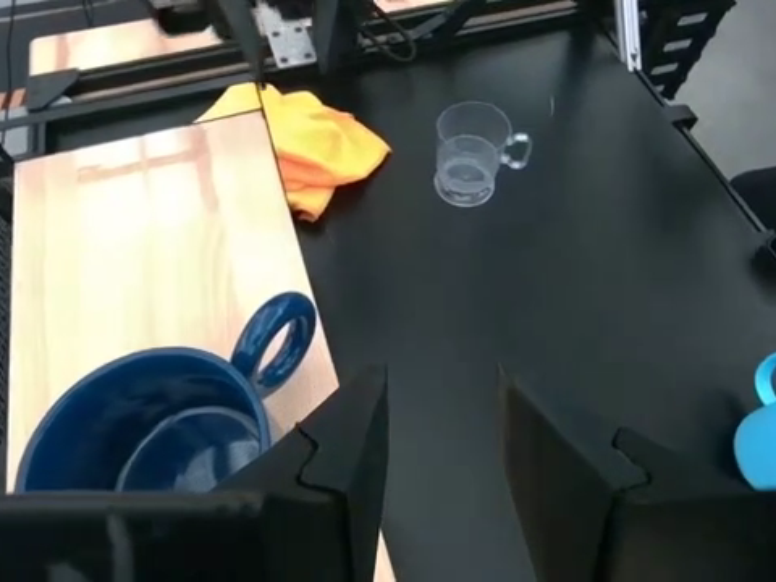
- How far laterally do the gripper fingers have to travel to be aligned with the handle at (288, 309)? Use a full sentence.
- The horizontal offset in the image from the tool tip to the handle at (288, 309) is 6.7 cm left.
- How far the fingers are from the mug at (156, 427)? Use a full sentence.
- The mug at (156, 427) sits 23.4 cm from the gripper's fingertips.
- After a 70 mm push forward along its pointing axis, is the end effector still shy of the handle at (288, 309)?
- Yes.
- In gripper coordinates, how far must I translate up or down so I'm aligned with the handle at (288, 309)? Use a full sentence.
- The gripper's vertical error to the handle at (288, 309), expressed in its own frame, is 4.5 cm down.
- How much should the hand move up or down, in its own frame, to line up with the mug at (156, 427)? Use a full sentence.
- The gripper's vertical error to the mug at (156, 427), expressed in its own frame, is 11.1 cm down.
